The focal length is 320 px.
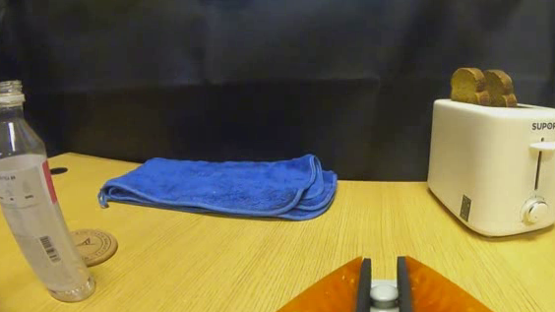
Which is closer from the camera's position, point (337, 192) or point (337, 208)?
point (337, 208)

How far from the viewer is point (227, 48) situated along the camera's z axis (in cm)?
53.2

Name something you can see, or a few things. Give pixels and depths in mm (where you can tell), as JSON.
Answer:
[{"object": "coaster", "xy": [93, 246]}, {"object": "bottle", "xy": [34, 207]}, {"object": "folded blue towel", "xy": [221, 186], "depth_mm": 488}, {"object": "white toaster", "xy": [499, 178], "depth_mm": 263}]

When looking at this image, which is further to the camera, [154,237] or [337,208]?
[337,208]

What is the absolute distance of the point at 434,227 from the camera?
0.346 meters

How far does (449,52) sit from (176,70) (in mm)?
507

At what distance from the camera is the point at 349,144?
1.765 feet

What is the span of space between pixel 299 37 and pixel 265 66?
81mm

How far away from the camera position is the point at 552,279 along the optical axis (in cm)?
18.2

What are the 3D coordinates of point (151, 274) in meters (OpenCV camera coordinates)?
(-0.142, 0.137, 0.289)

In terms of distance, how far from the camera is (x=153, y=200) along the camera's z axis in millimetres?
460

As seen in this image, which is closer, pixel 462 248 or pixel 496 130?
pixel 496 130

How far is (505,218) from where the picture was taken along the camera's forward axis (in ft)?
0.875

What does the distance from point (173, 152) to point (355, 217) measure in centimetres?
40.0

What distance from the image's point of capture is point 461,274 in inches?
9.43

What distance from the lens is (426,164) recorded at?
51.3cm

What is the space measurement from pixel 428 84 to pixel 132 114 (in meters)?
0.601

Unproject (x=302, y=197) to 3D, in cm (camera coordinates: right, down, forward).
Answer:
(3.4, 6.6, 44.1)
